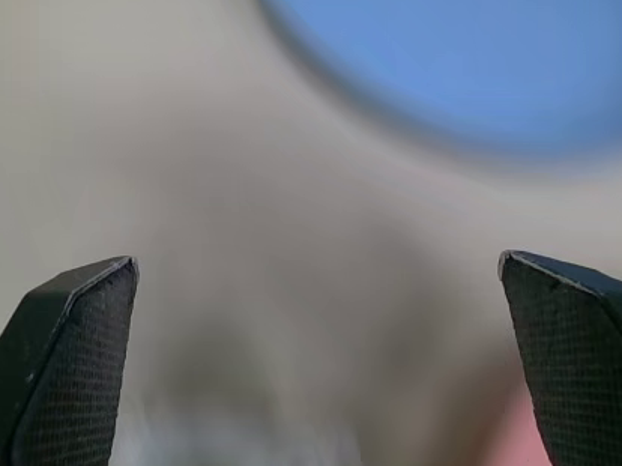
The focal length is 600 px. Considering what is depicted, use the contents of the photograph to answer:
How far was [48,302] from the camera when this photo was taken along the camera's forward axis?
0.071m

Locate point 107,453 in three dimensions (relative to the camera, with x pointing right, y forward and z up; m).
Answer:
(-0.029, 0.082, -0.032)

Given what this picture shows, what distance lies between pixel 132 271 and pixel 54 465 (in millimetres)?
42

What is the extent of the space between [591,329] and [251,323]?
4.54 inches

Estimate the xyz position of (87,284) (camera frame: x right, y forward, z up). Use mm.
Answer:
(-31, 79, -7)

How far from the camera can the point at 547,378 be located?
0.090m

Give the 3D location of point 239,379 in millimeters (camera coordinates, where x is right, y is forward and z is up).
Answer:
(-21, 168, -42)

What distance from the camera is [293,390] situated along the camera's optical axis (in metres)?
0.172

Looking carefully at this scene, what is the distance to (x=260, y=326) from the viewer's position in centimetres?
17.9

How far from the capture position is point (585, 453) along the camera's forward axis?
3.12 inches

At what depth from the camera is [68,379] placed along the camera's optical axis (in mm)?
68

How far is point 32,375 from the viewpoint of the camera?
0.201ft

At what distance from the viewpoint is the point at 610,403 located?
7.4 centimetres

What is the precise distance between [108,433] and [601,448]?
66 millimetres

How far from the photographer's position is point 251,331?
0.583ft
